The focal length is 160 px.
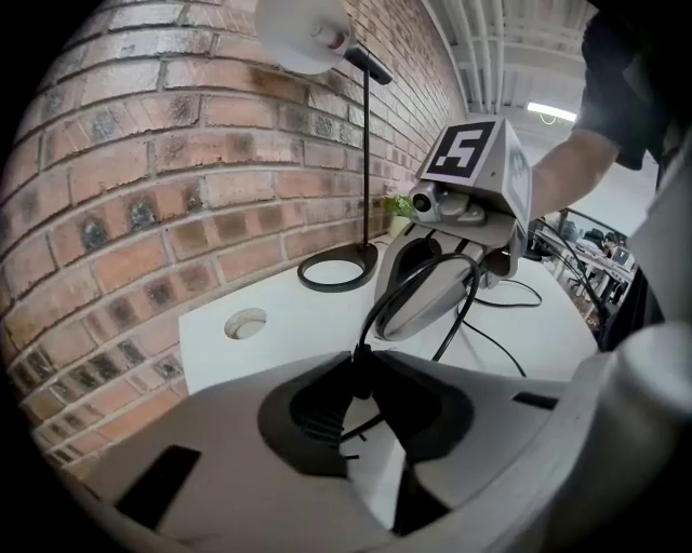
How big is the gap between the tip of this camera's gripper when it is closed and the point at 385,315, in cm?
2.9

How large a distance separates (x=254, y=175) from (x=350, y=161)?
0.782 ft

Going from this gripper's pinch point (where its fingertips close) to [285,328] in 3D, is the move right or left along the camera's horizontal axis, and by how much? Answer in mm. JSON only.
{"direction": "left", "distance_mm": 96}

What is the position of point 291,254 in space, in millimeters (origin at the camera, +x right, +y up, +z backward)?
(-138, 34, -316)

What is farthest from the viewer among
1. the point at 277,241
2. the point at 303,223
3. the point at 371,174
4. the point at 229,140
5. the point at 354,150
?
the point at 371,174

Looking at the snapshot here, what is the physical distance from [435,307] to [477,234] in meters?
0.061

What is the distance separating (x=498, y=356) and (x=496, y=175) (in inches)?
7.40

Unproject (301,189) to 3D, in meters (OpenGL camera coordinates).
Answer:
(-0.112, 0.157, -0.285)

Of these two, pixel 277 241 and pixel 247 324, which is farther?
pixel 277 241

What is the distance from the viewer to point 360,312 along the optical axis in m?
0.216

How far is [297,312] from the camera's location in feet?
0.682

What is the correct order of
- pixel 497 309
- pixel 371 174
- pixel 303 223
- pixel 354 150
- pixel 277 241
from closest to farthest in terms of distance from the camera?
pixel 497 309, pixel 277 241, pixel 303 223, pixel 354 150, pixel 371 174

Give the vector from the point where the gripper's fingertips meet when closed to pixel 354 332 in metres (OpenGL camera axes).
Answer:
(-0.014, -0.019, -0.074)

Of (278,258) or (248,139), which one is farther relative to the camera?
(278,258)

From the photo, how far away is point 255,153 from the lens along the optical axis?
19.7cm

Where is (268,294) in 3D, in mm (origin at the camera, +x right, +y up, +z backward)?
(-144, -38, -239)

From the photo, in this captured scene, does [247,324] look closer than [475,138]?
No

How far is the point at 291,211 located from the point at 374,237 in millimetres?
320

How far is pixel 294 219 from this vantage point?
29.7 cm

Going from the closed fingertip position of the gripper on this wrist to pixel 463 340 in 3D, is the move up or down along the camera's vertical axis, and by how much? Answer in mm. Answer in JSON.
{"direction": "down", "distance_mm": 30}

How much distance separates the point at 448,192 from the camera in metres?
0.119

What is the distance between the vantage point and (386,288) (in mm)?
145

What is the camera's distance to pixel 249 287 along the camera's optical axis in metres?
0.252

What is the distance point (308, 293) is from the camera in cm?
24.9

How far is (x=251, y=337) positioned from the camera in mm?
162

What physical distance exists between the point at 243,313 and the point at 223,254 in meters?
0.100

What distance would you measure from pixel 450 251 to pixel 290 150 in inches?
11.90
